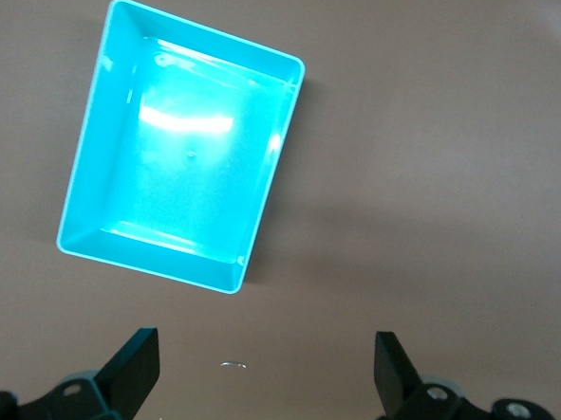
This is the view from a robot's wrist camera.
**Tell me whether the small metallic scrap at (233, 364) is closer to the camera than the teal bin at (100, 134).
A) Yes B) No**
B

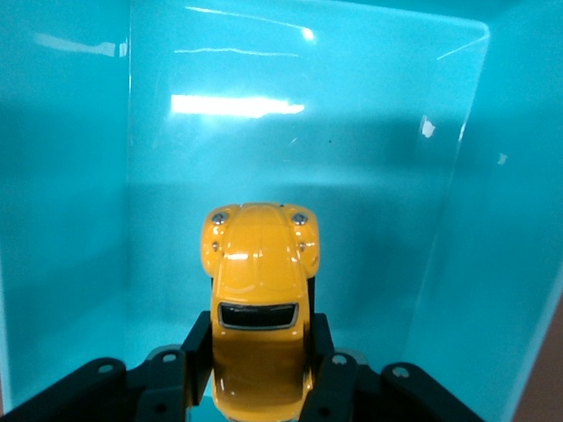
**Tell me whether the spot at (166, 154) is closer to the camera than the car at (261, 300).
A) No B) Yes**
A

